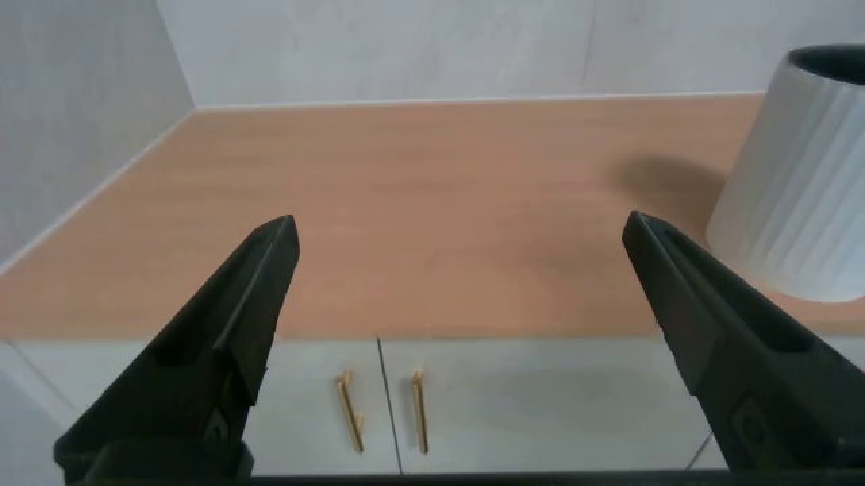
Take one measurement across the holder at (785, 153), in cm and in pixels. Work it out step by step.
True size ≈ 22.3 cm
Edge pixels: (785, 56), (785, 293)
Size in the image = 293 - 56 = 237 px
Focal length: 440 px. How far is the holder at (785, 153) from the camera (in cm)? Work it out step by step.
Depth = focal length * true size / size in the image = 440 * 22.3 / 237 = 41.4 cm
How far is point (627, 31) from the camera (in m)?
0.808
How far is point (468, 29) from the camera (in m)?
0.807
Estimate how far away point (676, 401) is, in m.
0.506
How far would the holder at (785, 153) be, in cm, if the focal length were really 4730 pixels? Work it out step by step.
Depth = focal length * true size / size in the image = 4730 * 22.3 / 237 = 445.1 cm
